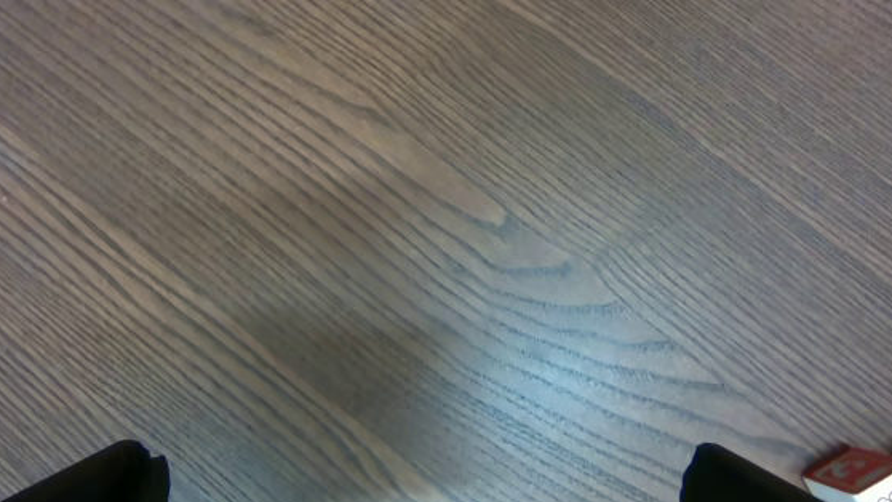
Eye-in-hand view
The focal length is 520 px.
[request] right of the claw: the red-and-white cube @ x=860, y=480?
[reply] yes
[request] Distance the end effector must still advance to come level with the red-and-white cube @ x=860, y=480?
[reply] 3.7 in
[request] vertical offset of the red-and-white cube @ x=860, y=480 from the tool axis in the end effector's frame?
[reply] down 4.0 in
